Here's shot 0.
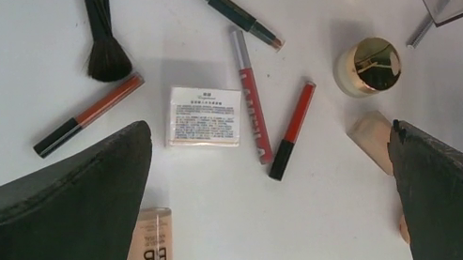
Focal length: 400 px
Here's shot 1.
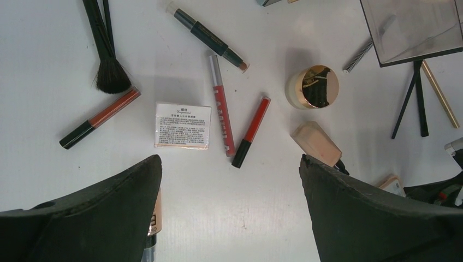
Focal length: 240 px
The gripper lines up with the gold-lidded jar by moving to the right.
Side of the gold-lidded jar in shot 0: right.
